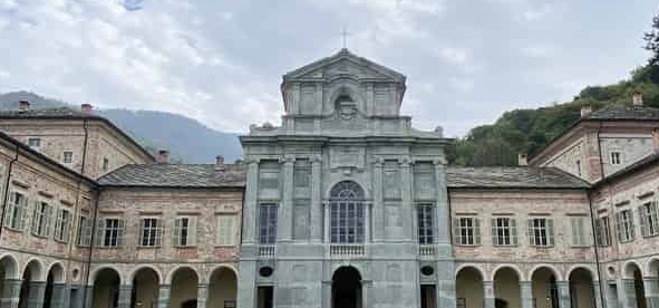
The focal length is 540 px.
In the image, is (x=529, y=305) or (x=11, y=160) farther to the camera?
(x=529, y=305)

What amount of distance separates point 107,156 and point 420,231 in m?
21.4

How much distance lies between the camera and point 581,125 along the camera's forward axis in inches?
1326

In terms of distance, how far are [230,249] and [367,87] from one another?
40.0 ft

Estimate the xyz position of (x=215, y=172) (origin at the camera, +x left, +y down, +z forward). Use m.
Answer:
(7.17, 1.19, 34.55)

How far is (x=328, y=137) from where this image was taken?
101ft

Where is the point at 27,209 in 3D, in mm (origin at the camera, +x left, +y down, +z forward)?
(13366, 2468, 24444)

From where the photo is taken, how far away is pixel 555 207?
3102cm

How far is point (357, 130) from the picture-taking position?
102 ft

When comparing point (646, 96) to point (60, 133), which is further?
point (646, 96)

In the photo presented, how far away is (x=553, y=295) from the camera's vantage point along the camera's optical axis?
32.2 meters

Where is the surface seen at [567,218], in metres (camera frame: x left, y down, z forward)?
(-13.87, 3.74, 30.86)

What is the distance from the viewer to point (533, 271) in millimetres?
30484

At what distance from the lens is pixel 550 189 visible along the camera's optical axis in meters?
31.1

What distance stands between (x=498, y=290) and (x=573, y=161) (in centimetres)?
1033

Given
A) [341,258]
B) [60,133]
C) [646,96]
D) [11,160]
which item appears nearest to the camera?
[11,160]

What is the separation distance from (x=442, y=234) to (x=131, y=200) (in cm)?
1765

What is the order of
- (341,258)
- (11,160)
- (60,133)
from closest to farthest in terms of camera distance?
(11,160), (341,258), (60,133)

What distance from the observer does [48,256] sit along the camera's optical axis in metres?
26.3

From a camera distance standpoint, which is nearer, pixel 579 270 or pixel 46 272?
pixel 46 272

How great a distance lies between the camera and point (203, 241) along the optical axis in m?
30.5

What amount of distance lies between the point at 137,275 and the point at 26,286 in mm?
5637

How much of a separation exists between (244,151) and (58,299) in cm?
1208
